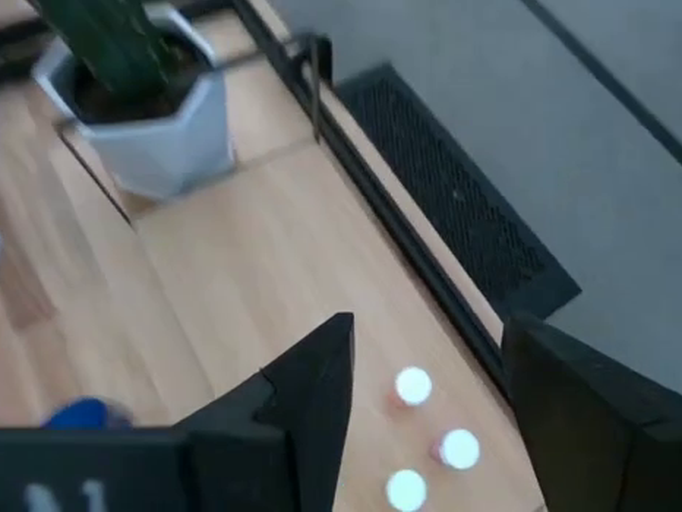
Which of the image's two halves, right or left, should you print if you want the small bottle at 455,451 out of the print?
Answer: left
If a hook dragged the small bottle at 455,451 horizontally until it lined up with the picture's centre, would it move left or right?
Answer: left
